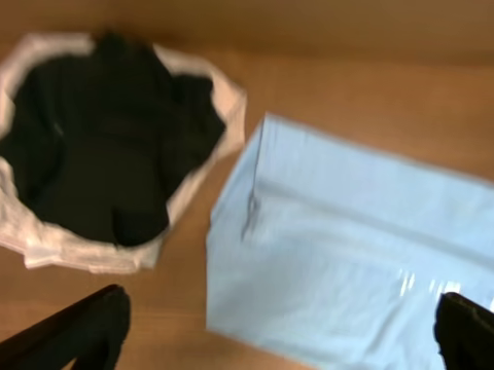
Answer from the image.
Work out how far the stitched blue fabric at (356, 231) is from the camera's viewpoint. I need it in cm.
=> I'd estimate 45.2 centimetres.
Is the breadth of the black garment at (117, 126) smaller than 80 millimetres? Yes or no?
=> no
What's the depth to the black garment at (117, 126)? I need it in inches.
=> 12.9 inches or so.
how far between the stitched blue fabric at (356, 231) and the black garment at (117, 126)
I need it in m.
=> Somewhere around 0.313 metres.
